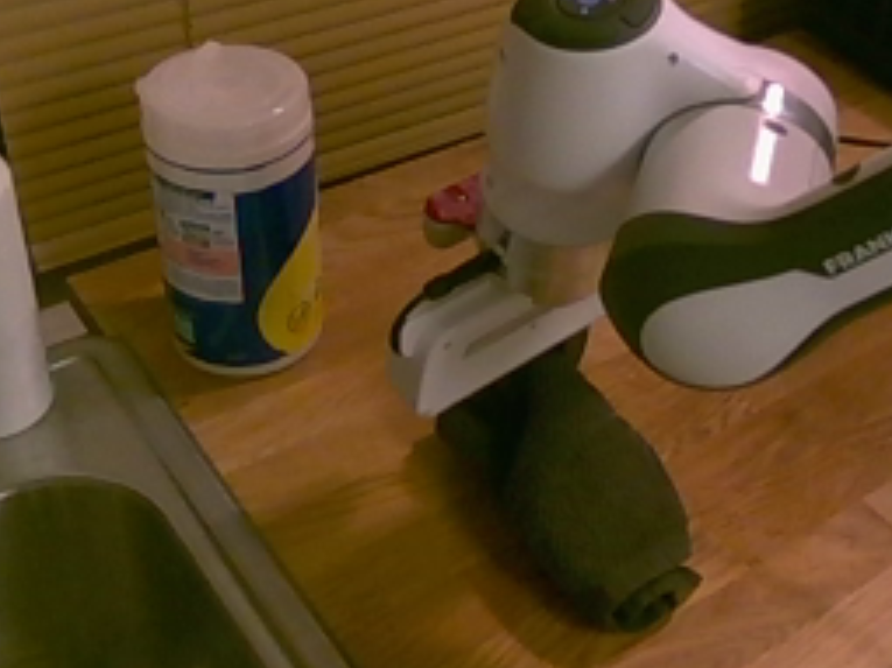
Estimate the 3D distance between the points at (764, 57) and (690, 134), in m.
0.062
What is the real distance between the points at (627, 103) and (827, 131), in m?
0.103
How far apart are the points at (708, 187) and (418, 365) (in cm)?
21.4
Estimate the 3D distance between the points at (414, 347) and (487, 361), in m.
0.052
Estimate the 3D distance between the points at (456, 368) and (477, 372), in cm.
2.1
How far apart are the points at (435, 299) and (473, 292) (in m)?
0.029
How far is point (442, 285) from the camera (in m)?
0.731
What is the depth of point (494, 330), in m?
0.769
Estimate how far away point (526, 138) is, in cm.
67.3
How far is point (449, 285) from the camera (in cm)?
73.3
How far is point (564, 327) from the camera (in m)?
0.815
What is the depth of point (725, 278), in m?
0.598
